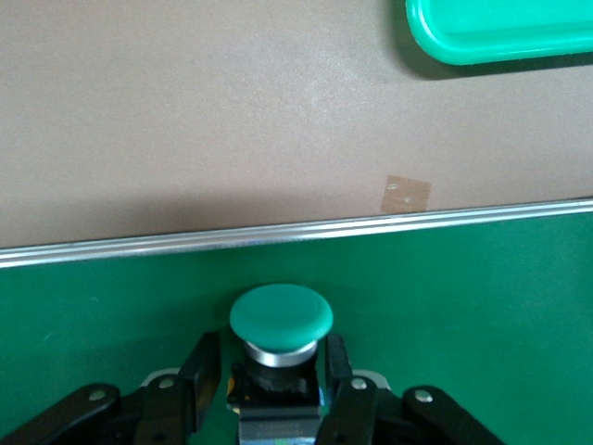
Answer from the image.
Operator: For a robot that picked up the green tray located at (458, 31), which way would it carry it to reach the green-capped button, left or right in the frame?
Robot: Left
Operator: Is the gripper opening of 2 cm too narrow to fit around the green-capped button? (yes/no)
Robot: Yes
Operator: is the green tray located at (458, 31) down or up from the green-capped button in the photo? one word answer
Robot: Up
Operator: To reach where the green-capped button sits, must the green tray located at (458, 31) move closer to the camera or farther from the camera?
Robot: Closer
